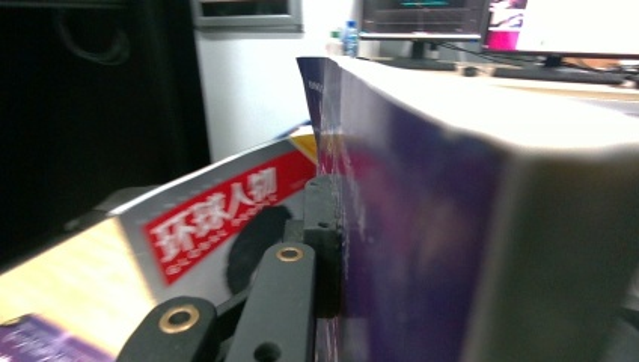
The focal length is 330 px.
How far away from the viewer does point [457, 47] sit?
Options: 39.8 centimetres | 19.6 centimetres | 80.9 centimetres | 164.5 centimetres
164.5 centimetres
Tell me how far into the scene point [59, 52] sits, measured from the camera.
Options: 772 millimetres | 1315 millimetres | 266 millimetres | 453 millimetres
1315 millimetres
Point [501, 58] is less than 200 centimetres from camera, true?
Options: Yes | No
Yes
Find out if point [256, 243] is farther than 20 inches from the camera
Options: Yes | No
No
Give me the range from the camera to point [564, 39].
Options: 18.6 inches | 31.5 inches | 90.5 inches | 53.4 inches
53.4 inches
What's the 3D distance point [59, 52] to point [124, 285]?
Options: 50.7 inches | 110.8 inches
50.7 inches
